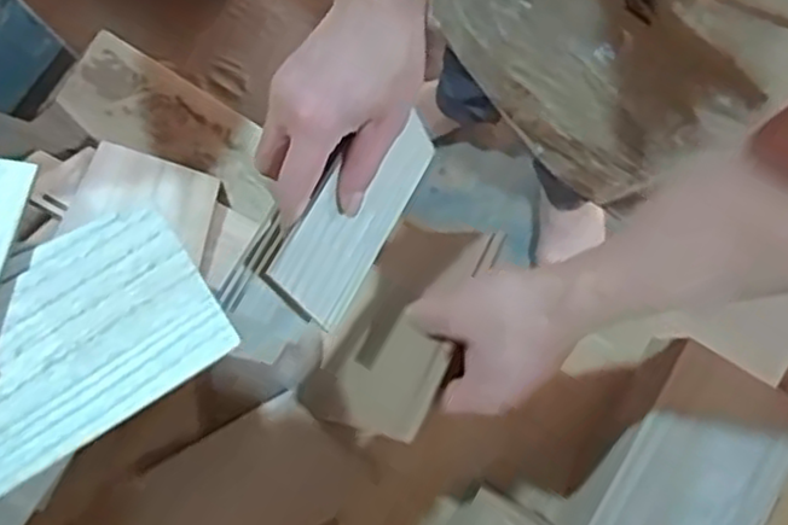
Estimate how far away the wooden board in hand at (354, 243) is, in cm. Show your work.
Edge pixels: (415, 111), (299, 311)
True size ≈ 15.7 cm
Apparent size = sqrt((415 - 299)^2 + (311 - 111)^2) = 231 px
Focal length ≈ 830 px
Distance from the camera = focal length * true size / apparent size = 830 * 15.7 / 231 = 56.4 cm
